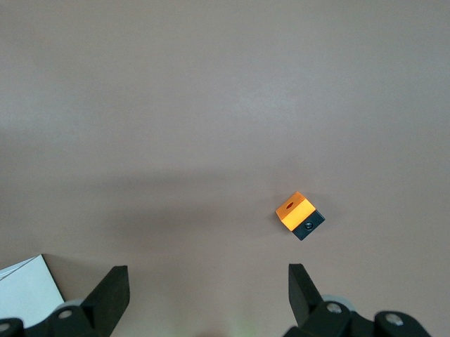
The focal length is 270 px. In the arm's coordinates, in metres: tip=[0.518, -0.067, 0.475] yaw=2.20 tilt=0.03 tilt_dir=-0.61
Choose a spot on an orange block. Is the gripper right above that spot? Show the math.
Orange block: pixel (298, 215)
Going straight down, the gripper lands at: (226, 169)
Offset right in the picture ≈ 0.152 m
Offset up in the picture ≈ -0.088 m
Picture right, in the arm's axes = (cos(yaw), sin(yaw)) = (cos(2.20), sin(2.20)) = (-0.589, 0.808)
Picture up, in the arm's axes = (-sin(yaw), cos(yaw)) = (-0.808, -0.589)
Move = offset right × picture right + offset up × picture up = 0.152 × (-0.589, 0.808) + (-0.088) × (-0.808, -0.589) = (-0.018, 0.175) m
Target = tip + move = (0.518, -0.067) + (-0.018, 0.175) = (0.500, 0.108) m
Distance to move = √((-0.018)² + 0.175²) = 0.176 m
Lined up (within 0.02 m)? 0.176 ≥ 0.02, so no
